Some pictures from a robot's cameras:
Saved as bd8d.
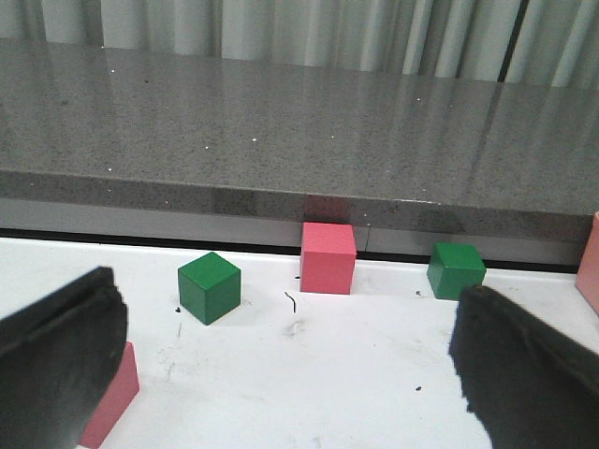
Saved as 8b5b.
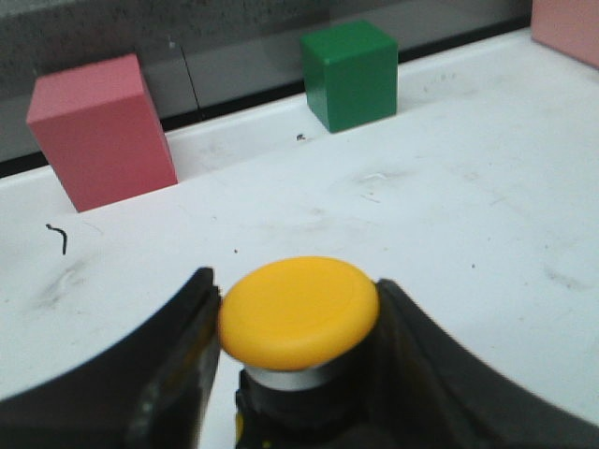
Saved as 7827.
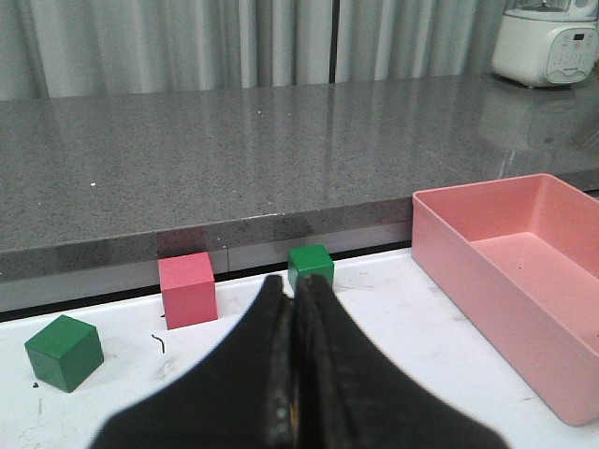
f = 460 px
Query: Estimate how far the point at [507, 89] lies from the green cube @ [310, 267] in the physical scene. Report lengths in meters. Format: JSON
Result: {"estimate_m": 0.882}
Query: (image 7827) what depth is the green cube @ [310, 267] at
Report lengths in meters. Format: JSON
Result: {"estimate_m": 0.568}
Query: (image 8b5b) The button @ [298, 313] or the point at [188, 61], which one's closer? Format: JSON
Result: {"estimate": "button @ [298, 313]"}
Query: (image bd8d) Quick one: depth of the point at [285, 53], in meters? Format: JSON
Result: {"estimate_m": 1.113}
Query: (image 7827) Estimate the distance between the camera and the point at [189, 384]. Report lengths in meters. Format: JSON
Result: {"estimate_m": 0.069}
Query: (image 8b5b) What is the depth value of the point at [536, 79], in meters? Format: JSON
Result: {"estimate_m": 0.323}
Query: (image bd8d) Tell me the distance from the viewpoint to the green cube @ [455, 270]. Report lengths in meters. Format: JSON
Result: {"estimate_m": 0.521}
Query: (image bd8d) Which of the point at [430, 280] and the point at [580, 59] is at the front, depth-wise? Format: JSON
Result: {"estimate": "point at [430, 280]"}
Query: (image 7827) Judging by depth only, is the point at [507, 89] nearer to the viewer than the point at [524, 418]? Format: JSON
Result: {"estimate": false}
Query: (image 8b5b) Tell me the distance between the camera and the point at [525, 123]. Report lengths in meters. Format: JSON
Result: {"estimate_m": 0.284}
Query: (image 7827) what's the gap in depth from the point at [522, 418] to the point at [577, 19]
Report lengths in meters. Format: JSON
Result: {"estimate_m": 0.661}
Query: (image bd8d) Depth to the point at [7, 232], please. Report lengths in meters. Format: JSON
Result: {"estimate_m": 0.586}
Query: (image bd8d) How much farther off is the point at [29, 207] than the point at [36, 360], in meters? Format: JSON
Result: {"estimate_m": 0.495}
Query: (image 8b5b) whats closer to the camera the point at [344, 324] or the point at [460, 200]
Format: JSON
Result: {"estimate": "point at [344, 324]"}
